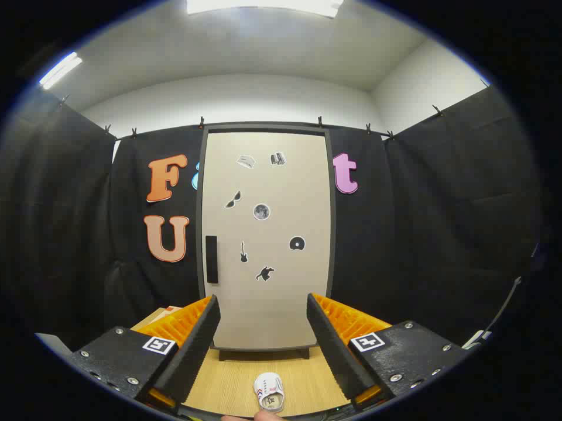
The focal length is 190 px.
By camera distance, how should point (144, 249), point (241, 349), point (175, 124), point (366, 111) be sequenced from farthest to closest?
point (366, 111), point (175, 124), point (144, 249), point (241, 349)

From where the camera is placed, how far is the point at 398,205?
3.567ft

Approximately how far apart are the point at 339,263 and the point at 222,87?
1.808 metres

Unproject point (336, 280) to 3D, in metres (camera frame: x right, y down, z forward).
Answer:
(0.340, 0.470, 1.039)

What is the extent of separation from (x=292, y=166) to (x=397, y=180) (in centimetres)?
96.6

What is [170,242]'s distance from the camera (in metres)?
0.956

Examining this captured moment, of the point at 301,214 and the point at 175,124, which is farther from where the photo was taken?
the point at 175,124

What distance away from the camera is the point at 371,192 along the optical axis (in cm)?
111.5

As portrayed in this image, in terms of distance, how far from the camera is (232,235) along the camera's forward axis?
0.472 metres

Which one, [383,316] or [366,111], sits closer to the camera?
[383,316]

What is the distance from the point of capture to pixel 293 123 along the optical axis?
1139 mm

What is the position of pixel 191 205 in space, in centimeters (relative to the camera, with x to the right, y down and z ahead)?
(-49.7, -3.6, 99.3)

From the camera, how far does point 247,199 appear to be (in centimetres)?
48.4

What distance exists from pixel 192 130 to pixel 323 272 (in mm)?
1203

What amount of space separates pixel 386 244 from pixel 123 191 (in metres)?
1.750

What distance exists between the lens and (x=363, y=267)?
1.052 metres

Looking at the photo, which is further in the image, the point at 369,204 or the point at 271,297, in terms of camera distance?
the point at 369,204

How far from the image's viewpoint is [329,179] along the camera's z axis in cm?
51.0

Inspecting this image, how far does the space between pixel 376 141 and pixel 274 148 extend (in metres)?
1.033

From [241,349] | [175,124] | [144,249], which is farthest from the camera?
[175,124]

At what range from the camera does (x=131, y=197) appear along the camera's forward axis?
3.166 feet

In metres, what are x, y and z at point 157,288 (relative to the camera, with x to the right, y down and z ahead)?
(-0.748, 0.549, 0.909)

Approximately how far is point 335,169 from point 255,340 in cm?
107.9
